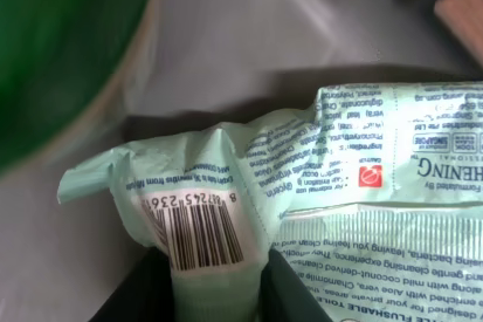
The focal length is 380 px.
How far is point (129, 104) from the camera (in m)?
0.10
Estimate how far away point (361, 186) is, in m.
0.09
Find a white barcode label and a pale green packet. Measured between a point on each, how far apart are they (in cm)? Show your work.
White barcode label: at (195, 217), depth ≈ 7.9 cm
Pale green packet: at (404, 170), depth ≈ 8.5 cm
Gap in the image plane ≈ 4.8 cm
Depth gap = 8.5 - 7.9 = 0.6 cm
Total distance = √(gap in the image plane² + depth gap²) = √(4.8² + 0.6²) = 4.8 cm
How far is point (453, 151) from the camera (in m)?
0.08
